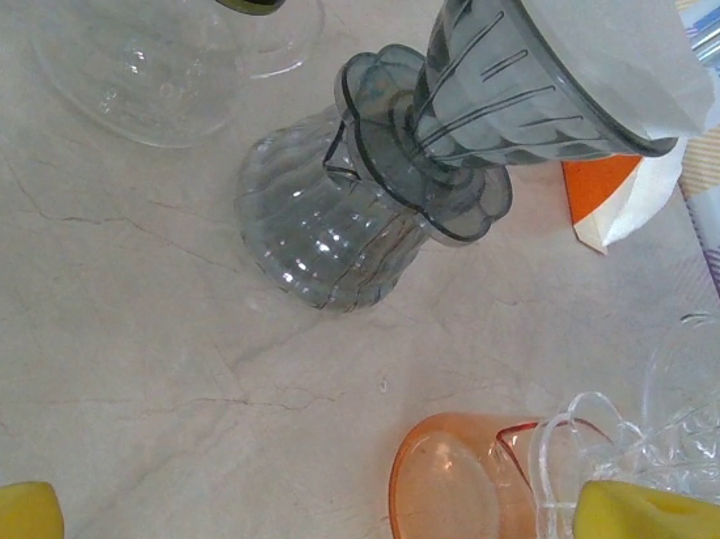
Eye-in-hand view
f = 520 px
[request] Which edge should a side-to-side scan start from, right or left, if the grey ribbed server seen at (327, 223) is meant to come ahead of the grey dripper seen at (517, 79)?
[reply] Left.
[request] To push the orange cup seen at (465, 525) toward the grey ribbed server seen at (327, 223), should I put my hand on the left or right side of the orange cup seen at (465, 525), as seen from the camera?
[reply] Right.
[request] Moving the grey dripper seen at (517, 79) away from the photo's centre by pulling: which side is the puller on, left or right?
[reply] Right.
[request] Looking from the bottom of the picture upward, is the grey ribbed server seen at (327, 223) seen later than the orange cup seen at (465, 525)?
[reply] Yes.
